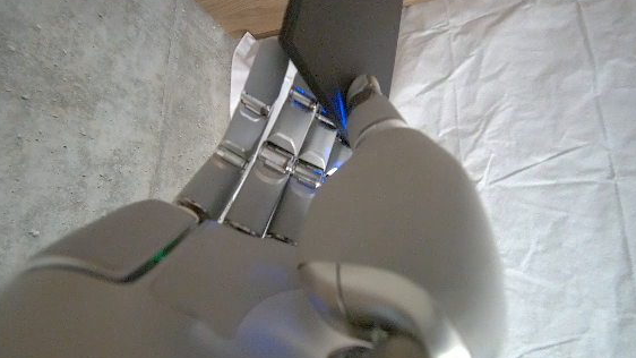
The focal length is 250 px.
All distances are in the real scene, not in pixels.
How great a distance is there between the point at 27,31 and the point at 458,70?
0.661 m

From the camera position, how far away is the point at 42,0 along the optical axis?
1.103ft

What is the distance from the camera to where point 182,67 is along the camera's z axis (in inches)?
21.36

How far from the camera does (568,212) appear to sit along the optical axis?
39.8 centimetres

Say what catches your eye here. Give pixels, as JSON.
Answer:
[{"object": "album", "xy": [345, 34]}]

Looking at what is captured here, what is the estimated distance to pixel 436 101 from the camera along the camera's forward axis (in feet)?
1.580

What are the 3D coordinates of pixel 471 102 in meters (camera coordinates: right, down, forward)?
(0.283, -0.130, 0.461)

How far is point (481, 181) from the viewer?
1.449 ft

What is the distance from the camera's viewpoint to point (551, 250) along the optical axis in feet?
1.313

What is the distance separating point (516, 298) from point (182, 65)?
0.751m

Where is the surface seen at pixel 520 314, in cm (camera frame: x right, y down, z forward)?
(32.5, 20.1, 40.6)

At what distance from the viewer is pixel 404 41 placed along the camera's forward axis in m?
0.521

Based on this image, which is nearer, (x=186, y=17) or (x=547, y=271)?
(x=547, y=271)

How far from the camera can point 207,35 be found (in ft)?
1.978

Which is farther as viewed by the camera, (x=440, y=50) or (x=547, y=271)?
(x=440, y=50)

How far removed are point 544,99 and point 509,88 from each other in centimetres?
5.4

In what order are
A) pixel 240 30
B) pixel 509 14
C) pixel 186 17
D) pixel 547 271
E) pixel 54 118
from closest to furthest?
pixel 54 118 < pixel 547 271 < pixel 509 14 < pixel 186 17 < pixel 240 30

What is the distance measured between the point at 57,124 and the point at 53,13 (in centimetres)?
14.2
